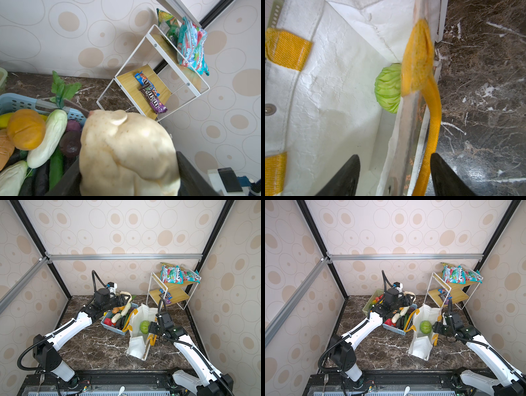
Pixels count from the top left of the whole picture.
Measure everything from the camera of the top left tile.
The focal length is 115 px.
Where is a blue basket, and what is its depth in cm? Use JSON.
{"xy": [13, 100], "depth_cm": 27.6}
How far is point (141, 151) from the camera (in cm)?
6.9
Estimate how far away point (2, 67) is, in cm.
36.4
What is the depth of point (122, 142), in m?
0.068
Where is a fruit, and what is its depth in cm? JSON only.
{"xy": [128, 150], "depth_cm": 6.7}
